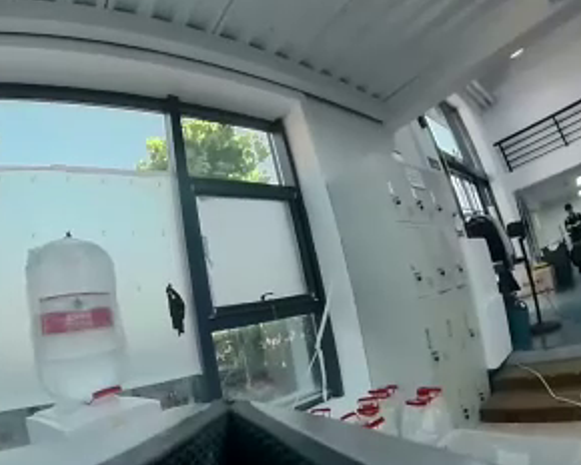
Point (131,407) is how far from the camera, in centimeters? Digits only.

66.4

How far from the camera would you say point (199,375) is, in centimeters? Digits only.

155.9

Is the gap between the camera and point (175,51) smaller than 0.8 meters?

No.

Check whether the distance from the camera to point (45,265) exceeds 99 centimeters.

No.

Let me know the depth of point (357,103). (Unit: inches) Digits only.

112.8

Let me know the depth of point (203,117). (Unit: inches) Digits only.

86.1

